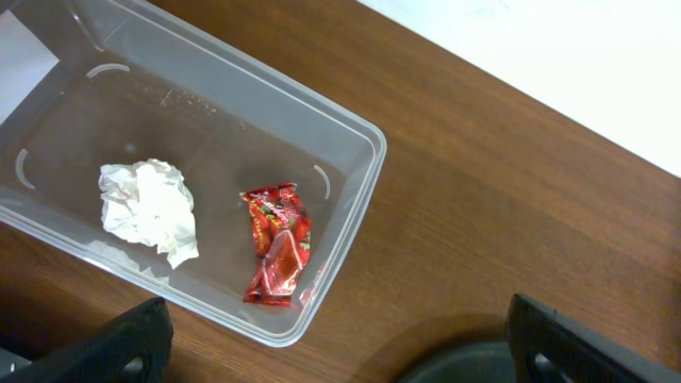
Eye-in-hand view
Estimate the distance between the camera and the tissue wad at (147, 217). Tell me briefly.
11.6 in.
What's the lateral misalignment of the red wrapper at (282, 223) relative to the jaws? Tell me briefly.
2.2 in to the left.
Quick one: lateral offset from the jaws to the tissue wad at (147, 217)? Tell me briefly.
Something like 6.6 in to the left.
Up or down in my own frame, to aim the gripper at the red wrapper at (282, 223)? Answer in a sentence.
Move the gripper down.
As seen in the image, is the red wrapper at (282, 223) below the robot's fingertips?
No.
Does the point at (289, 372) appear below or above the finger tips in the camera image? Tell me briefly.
The point at (289, 372) appears below the finger tips in the camera image.
